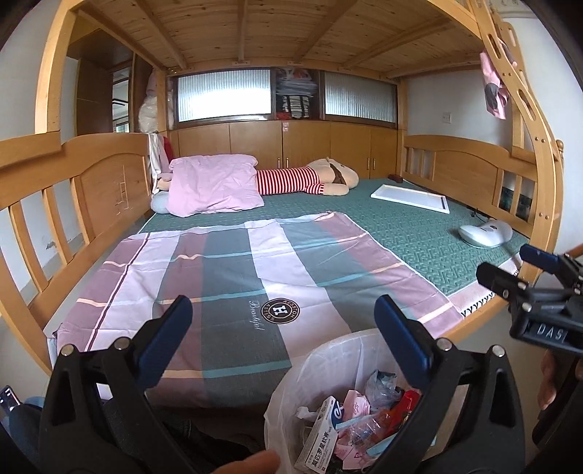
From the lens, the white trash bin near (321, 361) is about 0.28 m away.
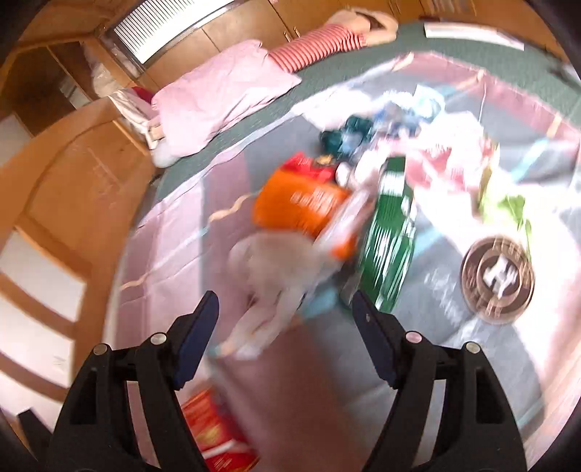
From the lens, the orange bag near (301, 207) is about 0.21 m away.
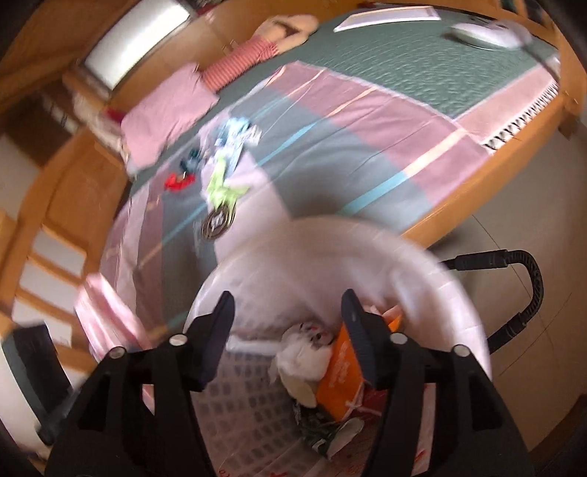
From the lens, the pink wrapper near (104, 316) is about 0.14 m away.
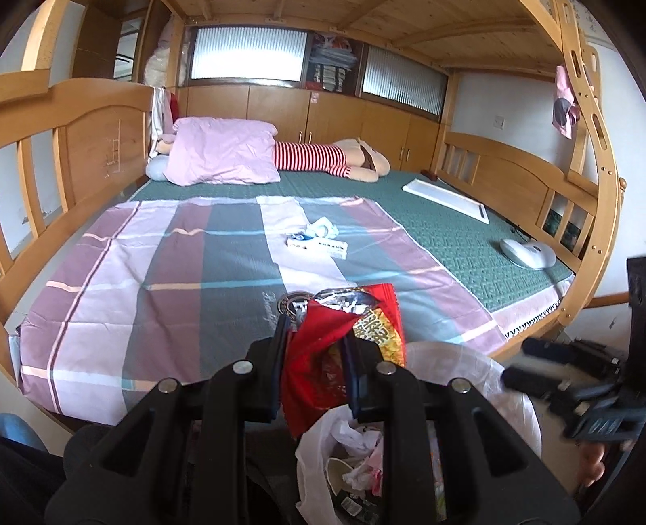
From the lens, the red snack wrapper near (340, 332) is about 0.10 m away.
